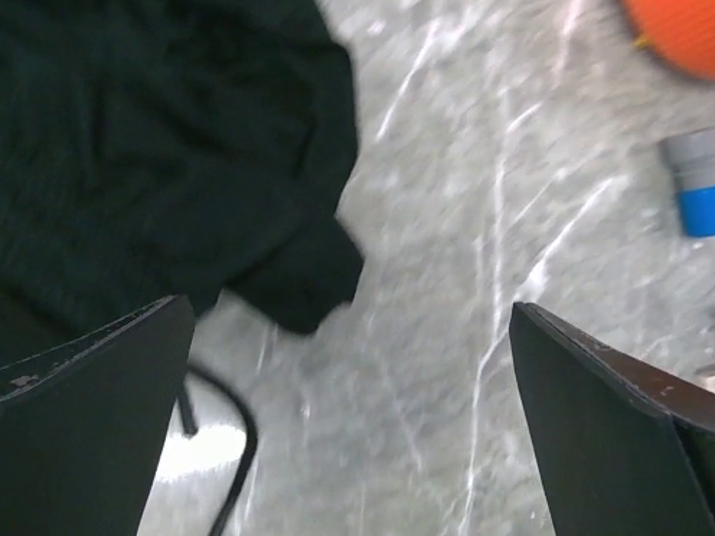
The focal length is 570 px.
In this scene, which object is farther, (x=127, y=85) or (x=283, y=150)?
(x=283, y=150)

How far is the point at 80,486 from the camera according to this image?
97 mm

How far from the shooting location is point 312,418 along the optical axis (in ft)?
1.069

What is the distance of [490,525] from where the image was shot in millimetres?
348

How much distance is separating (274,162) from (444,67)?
0.126 m

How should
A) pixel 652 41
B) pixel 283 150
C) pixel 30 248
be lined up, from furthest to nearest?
pixel 652 41 > pixel 283 150 > pixel 30 248

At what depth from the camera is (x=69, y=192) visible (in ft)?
0.805

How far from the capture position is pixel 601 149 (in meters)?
0.358

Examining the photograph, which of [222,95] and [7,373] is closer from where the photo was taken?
[7,373]

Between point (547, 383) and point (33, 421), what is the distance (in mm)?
95

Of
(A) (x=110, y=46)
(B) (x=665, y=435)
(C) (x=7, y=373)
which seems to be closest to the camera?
(B) (x=665, y=435)

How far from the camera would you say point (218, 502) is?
0.317 m

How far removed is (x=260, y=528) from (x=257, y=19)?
27.7 cm

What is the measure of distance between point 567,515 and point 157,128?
0.224 meters

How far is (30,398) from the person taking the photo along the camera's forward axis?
0.272 ft

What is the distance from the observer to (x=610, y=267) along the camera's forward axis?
0.361 meters

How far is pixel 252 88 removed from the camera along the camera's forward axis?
29.9 cm

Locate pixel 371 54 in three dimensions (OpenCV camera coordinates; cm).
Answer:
(0.8, -12.7, 32.8)

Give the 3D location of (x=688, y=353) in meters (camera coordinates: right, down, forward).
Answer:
(0.222, 0.057, 0.373)

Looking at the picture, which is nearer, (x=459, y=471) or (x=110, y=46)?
(x=110, y=46)

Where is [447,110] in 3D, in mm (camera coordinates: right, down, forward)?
(55, -96, 338)

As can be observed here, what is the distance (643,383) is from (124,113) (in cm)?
23.6
